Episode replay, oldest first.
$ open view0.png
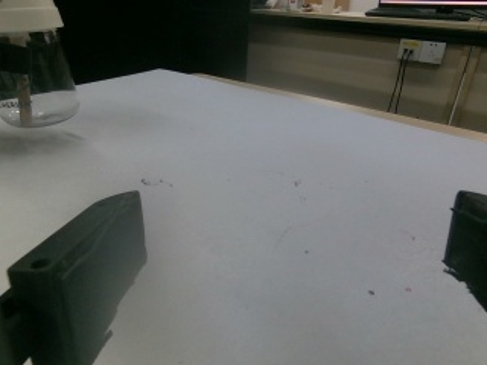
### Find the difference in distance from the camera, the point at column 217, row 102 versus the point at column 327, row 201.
8.9 inches

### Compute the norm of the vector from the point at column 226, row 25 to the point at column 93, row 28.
22.1 inches

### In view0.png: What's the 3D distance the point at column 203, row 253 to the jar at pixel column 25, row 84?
9.4 inches

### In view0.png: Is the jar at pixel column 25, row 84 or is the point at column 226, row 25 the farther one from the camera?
The point at column 226, row 25

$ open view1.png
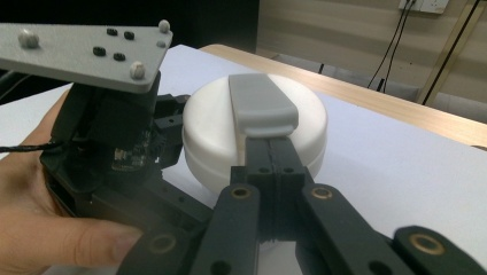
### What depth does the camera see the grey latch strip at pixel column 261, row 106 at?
3.9 inches

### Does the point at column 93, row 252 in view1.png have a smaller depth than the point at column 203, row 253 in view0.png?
Yes

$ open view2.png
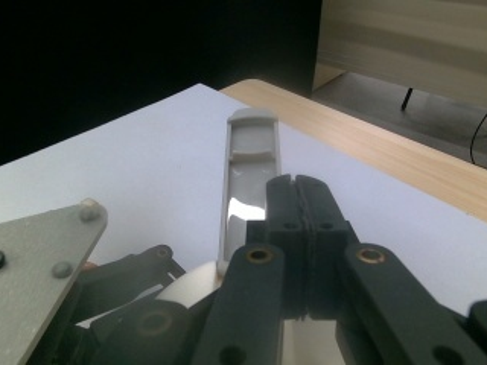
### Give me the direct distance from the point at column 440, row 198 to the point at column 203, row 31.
29.3 inches

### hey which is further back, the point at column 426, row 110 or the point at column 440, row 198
The point at column 426, row 110

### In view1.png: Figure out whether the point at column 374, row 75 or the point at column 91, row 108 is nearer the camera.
The point at column 91, row 108

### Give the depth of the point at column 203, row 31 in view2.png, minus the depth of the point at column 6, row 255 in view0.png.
25.5 inches

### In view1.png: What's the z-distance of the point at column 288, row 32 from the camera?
59.3 inches

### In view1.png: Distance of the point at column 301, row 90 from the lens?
5.8 inches

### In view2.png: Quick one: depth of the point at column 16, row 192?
13.8 inches

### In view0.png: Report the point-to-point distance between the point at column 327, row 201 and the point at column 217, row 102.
11.1 inches

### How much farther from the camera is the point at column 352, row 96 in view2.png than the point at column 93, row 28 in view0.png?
35.8 inches

